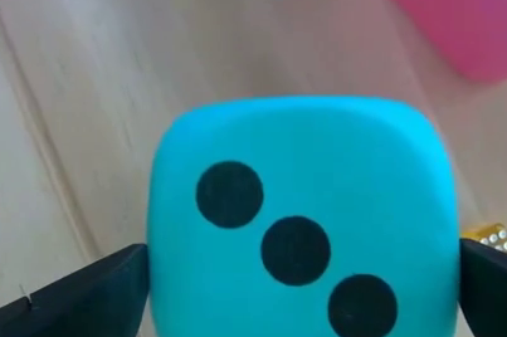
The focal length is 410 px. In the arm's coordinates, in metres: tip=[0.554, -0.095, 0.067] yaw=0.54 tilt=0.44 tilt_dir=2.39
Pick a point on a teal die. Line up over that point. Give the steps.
Teal die: at (302, 248)
Where the gripper would land: (309, 263)
Offset right in the image ~ -0.002 m
Offset up in the image ~ 0.005 m
Image right, in the arm's axes = (cos(yaw), sin(yaw)) = (cos(0.54), sin(0.54)) = (0.858, 0.514)
Image up, in the arm's axes = (-sin(yaw), cos(yaw)) = (-0.514, 0.858)
Move = offset right * image right + offset up * image up = -0.002 * (0.858, 0.514) + 0.005 * (-0.514, 0.858) = (-0.004, 0.003) m
New position = tip + move = (0.554, -0.095) + (-0.004, 0.003) = (0.550, -0.092) m
Length of the move = sqrt((-0.004)**2 + 0.003**2) = 0.005 m
Lined up before moving (within 0.02 m)? 0.005 < 0.02, so yes
